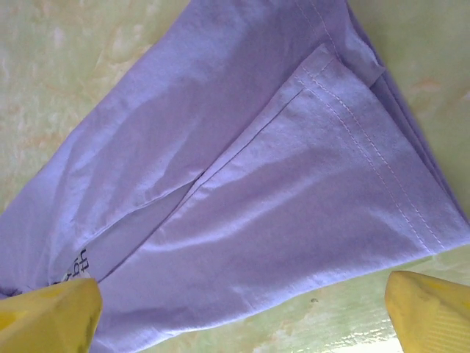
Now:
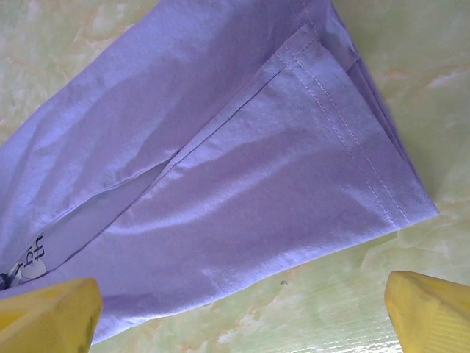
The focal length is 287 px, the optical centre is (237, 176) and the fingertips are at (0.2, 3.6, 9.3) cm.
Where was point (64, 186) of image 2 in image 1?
[101, 205]
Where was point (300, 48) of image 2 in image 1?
[319, 69]
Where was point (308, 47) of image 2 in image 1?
[327, 68]
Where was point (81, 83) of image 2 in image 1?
[107, 107]
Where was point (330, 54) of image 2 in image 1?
[351, 72]
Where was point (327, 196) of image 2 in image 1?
[355, 218]
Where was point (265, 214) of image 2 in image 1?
[292, 234]
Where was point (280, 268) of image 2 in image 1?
[309, 288]
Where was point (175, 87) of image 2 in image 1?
[195, 108]
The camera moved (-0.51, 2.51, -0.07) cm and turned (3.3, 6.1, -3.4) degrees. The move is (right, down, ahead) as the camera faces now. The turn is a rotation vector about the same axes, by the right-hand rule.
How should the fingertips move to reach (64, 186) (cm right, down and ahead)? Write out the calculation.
Same point in image 1: (101, 205)
Lens distortion: small
With the camera's turn undone = (101, 205) rotated by (-3.3, -6.1, 3.4) degrees = (58, 214)
Shift in y = 214 - 186 = 28 px
Pixels from centre = 214 - 176 = 38 px
Depth = (focal length × move down - pixels from centre × move ahead) / shift = (287 × 2.51 - 38 × (-0.07)) / 28 = (720.37 - (-2.66)) / 28 = 723.03 / 28 = 25.8 cm
Right of the camera = (x - centre x) × depth / focal length = (64 - 237) × 25.8 / 287 = -15.6 cm
Down from the camera = (y - centre y) × depth / focal length = (186 - 176) × 25.8 / 287 = 0.9 cm
From the fingertips = (right, down, depth) - fingertips = (-15.6, 0.9, 25.8) - (0.2, 3.6, 9.3) = (-15.8, -2.7, 16.5) cm
Between the fingers? no
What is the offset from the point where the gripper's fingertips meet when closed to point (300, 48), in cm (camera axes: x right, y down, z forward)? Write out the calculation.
Same point in image 1: (319, 69)
Lens distortion: small
With the camera's turn undone = (319, 69) rotated by (-3.3, -6.1, 3.4) degrees = (291, 94)
Shift in y = 94 - 48 = 46 px
Pixels from centre = 94 - 176 = -82 px
Depth = (focal length × move down - pixels from centre × move ahead) / shift = (287 × 2.51 - (-82) × (-0.07)) / 46 = (720.37 - 5.74) / 46 = 714.63 / 46 = 15.5 cm
Right of the camera = (x - centre x) × depth / focal length = (300 - 237) × 15.5 / 287 = 3.4 cm
Down from the camera = (y - centre y) × depth / focal length = (48 - 176) × 15.5 / 287 = -6.9 cm
From the fingertips = (right, down, depth) - fingertips = (3.4, -6.9, 15.5) - (0.2, 3.6, 9.3) = (3.2, -10.5, 6.2) cm
Between the fingers? no
